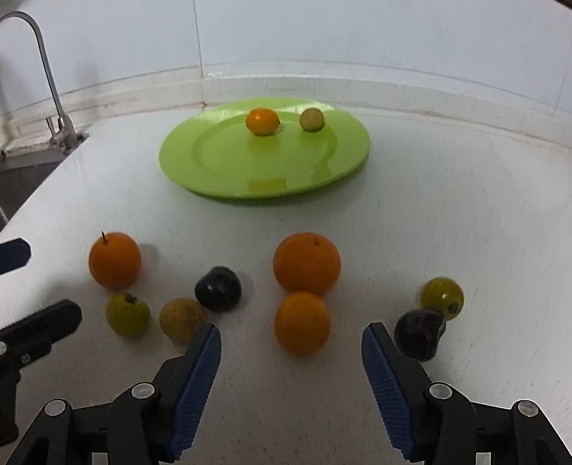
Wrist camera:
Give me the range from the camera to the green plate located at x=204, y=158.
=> It's about 31.6 cm away.
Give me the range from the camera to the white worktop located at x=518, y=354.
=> It's about 15.4 cm away.
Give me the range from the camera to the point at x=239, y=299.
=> It's about 19.7 cm away.
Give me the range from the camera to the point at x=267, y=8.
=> It's about 35.0 cm away.
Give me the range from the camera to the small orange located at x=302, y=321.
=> It's about 15.6 cm away.
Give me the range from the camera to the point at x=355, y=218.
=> It's about 25.1 cm away.
